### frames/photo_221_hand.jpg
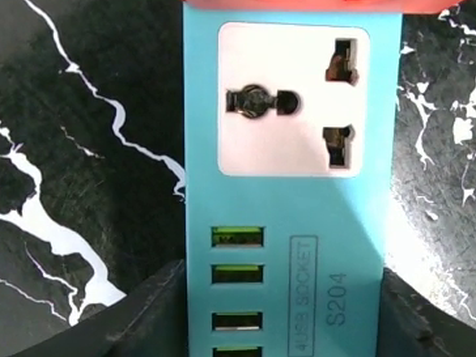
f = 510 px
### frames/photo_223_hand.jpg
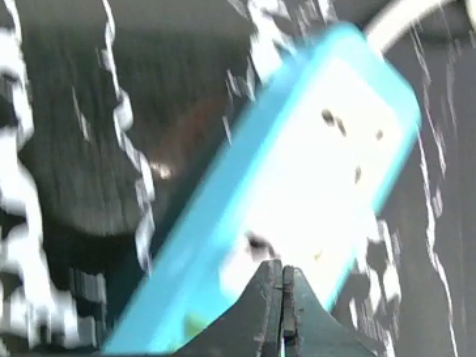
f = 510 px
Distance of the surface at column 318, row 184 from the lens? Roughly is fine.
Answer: 17 cm
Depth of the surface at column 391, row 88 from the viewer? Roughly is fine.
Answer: 18 cm
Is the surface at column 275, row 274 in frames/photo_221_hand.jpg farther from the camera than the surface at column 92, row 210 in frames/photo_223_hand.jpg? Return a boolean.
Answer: false
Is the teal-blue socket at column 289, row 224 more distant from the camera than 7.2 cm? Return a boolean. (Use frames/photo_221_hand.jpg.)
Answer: true
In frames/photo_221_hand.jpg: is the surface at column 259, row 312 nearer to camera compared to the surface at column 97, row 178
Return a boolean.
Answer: true
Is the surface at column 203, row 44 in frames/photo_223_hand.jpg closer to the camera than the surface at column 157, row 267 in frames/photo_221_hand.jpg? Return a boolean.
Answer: false
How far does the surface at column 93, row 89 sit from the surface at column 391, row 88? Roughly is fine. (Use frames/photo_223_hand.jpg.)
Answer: 10 cm
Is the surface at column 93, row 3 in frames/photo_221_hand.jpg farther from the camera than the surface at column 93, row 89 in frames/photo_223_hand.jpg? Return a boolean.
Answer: false
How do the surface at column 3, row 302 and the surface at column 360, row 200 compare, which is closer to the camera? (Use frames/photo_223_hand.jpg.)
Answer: the surface at column 3, row 302
